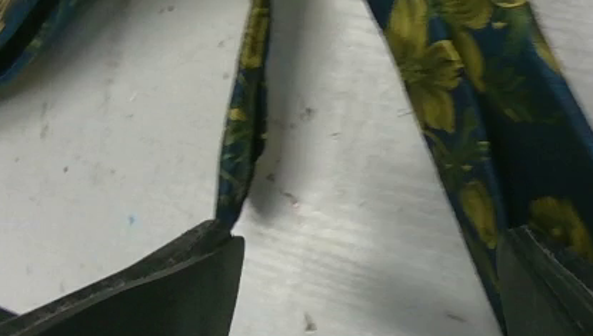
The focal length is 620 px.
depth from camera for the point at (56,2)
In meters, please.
0.231 m.
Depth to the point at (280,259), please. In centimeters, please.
21.5 cm.
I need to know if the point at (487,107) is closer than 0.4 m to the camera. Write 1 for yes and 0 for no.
1
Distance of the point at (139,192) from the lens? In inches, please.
9.3 in.
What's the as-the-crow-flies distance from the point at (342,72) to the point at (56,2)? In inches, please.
4.2 in.
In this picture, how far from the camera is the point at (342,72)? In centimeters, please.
20.4 cm.
